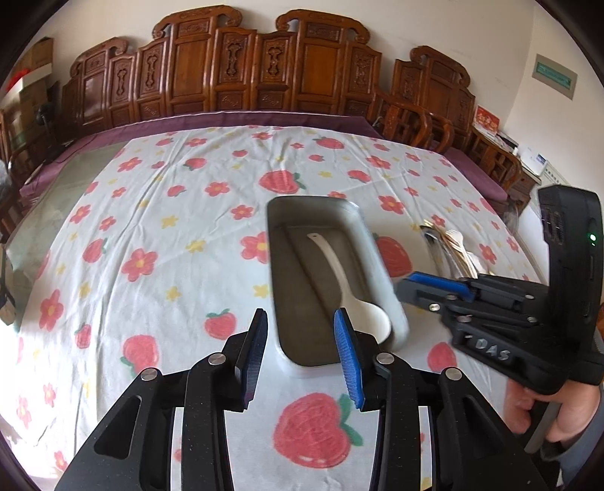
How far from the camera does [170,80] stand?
0.829 m

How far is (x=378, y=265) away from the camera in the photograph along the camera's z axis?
0.803ft

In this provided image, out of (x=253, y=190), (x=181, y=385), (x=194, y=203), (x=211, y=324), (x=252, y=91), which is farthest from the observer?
(x=252, y=91)

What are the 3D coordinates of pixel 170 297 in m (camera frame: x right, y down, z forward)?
(-0.152, 0.046, 0.235)

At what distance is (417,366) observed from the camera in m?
0.220

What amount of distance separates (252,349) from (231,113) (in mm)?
1191

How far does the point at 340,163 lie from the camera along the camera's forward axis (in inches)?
19.05

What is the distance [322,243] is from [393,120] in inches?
37.10

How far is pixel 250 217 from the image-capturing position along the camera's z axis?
1.096 ft

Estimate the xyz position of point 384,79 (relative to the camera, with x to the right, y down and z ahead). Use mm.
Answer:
(490, -1053, 1020)

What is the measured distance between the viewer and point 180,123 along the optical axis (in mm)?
856

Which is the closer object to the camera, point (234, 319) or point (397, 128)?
point (234, 319)

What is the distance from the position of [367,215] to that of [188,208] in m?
0.293

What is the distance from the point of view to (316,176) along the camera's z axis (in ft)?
1.409

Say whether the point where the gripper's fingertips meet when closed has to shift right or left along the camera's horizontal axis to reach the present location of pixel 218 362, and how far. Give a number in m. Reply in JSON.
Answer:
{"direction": "left", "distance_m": 0.030}

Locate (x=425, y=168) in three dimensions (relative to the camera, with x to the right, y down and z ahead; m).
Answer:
(0.355, -0.254, 0.567)

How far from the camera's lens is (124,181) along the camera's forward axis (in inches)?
14.35

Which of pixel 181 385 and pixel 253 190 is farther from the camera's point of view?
pixel 253 190

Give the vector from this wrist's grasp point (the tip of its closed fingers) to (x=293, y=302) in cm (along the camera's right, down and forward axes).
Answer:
(-0.9, 1.6, 12.4)

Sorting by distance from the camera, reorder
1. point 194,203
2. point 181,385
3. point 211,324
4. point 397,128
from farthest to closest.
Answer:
1. point 397,128
2. point 194,203
3. point 211,324
4. point 181,385

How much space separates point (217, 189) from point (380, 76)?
51.05 inches

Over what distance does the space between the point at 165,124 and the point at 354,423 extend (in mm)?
1274

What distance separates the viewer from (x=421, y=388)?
0.064m

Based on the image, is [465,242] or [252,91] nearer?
[465,242]

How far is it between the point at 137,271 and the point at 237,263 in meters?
0.139

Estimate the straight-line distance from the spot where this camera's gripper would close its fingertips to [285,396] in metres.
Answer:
0.113

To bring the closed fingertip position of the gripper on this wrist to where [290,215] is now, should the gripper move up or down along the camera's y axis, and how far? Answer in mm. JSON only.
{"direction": "up", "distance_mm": 91}
